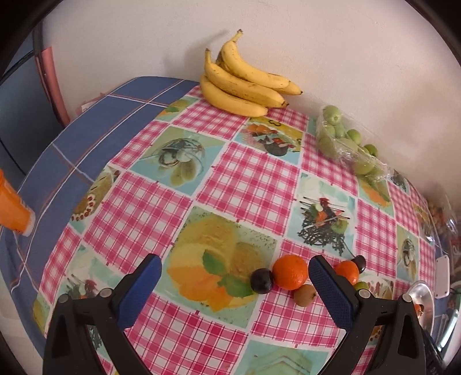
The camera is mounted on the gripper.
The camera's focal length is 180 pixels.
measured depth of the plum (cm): 16
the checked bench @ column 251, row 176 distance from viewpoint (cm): 25
